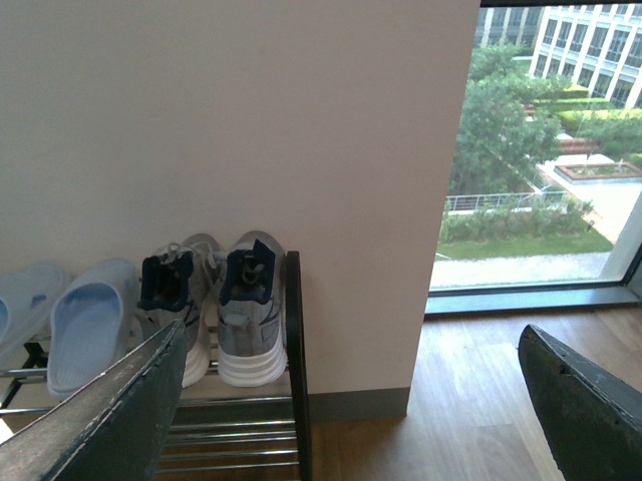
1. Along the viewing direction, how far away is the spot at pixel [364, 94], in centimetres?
54 centimetres
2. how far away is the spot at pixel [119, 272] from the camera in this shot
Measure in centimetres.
55 centimetres
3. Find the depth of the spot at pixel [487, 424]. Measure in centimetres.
96 centimetres
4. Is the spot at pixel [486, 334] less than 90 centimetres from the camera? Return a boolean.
false
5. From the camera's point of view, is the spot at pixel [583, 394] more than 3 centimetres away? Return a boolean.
true
